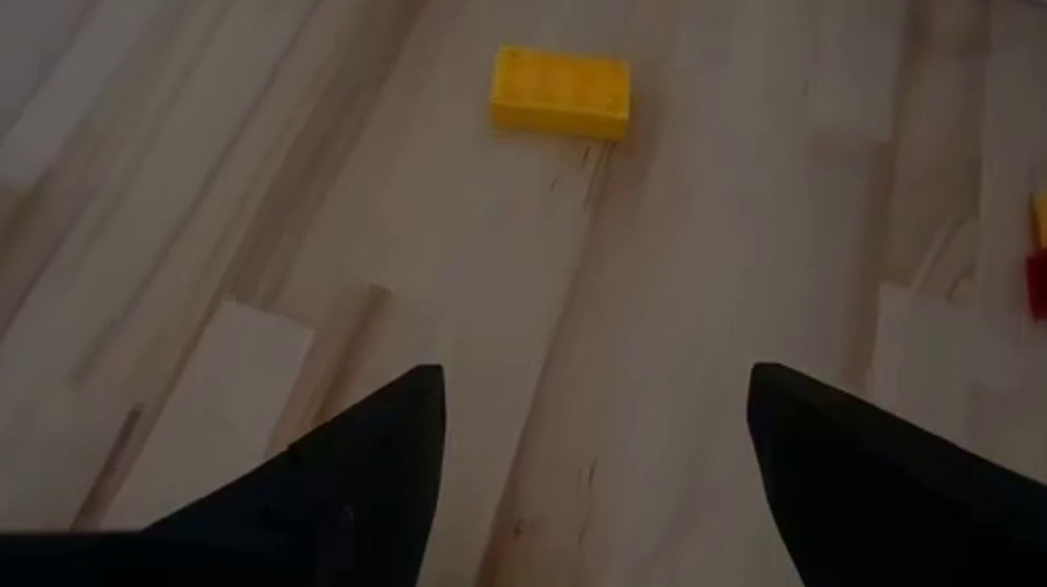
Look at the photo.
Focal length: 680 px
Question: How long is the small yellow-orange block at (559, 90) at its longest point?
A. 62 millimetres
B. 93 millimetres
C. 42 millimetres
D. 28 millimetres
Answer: A.

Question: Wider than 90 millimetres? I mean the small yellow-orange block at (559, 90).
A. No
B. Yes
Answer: A.

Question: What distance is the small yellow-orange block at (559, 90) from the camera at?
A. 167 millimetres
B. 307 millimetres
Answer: B.

